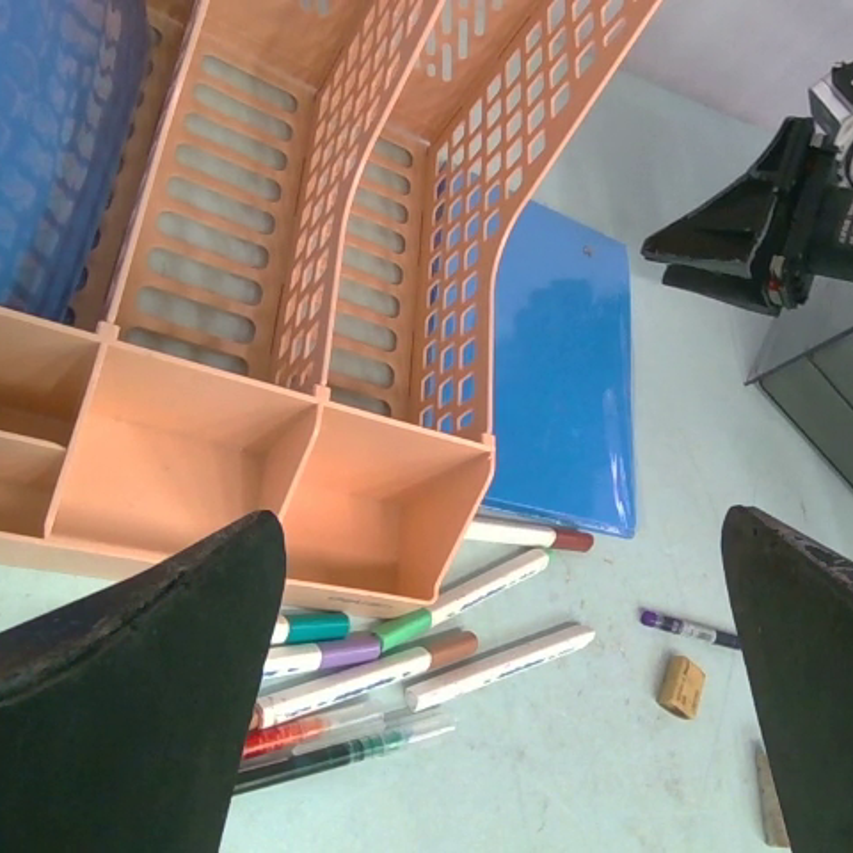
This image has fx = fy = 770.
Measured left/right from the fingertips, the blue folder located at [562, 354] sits 4.0 centimetres to the right.
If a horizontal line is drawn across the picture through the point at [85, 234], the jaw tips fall below it.
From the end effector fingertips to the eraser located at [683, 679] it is 36.3 centimetres.
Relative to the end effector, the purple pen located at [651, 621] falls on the right.
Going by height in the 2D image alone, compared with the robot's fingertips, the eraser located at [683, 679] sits lower.
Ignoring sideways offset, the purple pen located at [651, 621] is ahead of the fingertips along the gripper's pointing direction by 13.1 centimetres.
